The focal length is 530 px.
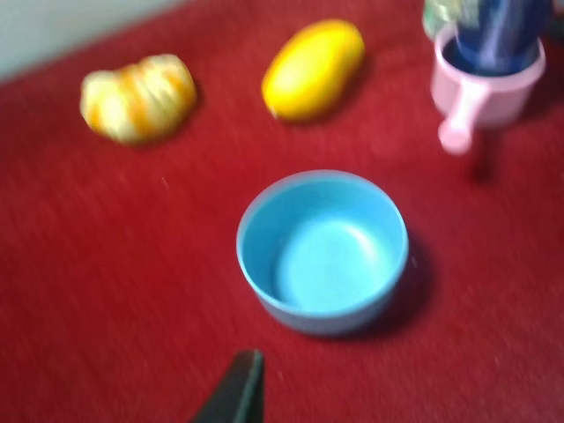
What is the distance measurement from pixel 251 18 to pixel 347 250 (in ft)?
1.075

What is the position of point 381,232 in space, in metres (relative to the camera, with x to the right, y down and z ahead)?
(0.068, 0.012, 0.388)

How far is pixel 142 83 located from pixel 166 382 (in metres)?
0.262

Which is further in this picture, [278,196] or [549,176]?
[549,176]

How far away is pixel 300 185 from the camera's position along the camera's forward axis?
0.387 metres

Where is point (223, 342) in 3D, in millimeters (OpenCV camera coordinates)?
(-45, 88, 373)

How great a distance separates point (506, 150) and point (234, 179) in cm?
22.7

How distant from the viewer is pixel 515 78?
418 millimetres

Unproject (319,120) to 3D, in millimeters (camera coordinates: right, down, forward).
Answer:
(29, -87, 489)

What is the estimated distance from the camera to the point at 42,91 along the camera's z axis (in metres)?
0.562

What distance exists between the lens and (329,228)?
410 mm

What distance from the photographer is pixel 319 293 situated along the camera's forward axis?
1.254ft

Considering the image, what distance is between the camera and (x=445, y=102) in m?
0.460

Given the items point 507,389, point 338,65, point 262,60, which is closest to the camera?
point 507,389

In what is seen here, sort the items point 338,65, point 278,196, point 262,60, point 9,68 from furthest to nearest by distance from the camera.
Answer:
point 9,68 > point 262,60 > point 338,65 > point 278,196

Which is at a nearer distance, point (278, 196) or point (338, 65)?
point (278, 196)

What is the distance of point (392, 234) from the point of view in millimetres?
372

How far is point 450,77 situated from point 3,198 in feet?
1.298

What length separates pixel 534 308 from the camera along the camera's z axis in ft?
1.186

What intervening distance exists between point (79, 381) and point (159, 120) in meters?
0.229

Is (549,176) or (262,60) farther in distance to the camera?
(262,60)

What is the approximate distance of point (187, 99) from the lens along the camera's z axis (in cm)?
50.3

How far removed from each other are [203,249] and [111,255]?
2.91 inches
